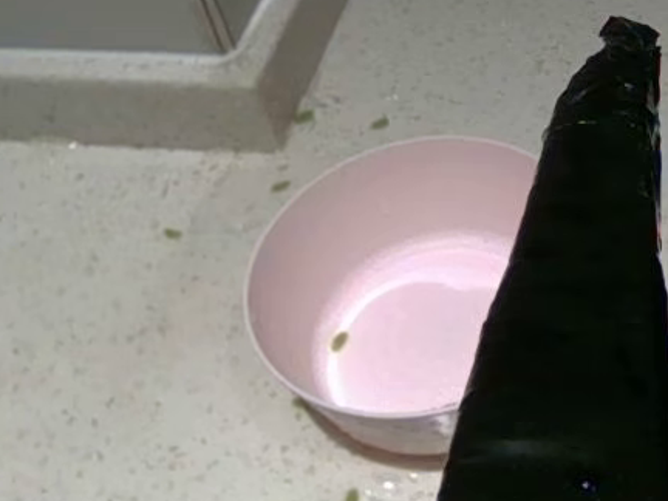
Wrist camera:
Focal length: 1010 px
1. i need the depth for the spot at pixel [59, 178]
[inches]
18.6 inches.
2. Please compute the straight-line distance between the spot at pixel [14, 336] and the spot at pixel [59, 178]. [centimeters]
7.9 centimeters.
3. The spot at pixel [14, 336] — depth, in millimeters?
424 millimeters.
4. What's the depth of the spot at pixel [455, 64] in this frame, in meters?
0.468 meters.
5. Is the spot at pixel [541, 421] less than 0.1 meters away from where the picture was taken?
Yes.
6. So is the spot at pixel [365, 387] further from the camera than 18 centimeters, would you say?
Yes.
